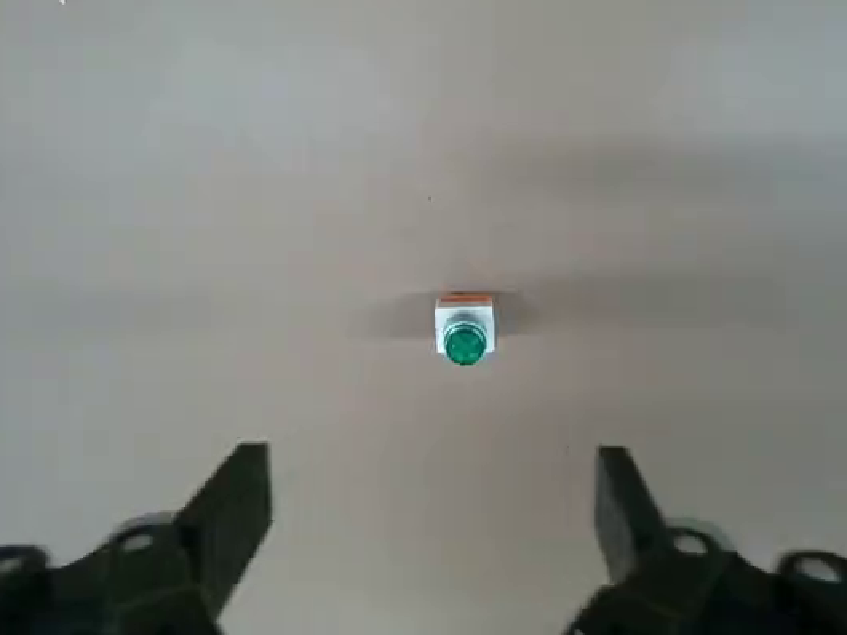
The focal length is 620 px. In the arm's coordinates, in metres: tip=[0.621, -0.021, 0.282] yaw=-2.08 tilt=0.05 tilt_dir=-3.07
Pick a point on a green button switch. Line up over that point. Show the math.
Green button switch: pixel (464, 338)
Where the gripper would land: (453, 265)
Gap right in the image ≈ 0.007 m
Gap up in the image ≈ -0.031 m
Image right, in the arm's axes = (cos(yaw), sin(yaw)) = (cos(-2.08), sin(-2.08)) = (-0.487, -0.873)
Image up, in the arm's axes = (-sin(yaw), cos(yaw)) = (0.873, -0.487)
Move = gap right × image right + gap up × image up = 0.007 × (-0.487, -0.873) + (-0.031) × (0.873, -0.487) = (-0.030, 0.009) m
New position = tip + move = (0.621, -0.021) + (-0.030, 0.009) = (0.591, -0.012) m
Length of the move = √((-0.030)² + 0.009²) = 0.031 m
Already lined up (within 0.02 m)? 0.031 ≥ 0.02, so no
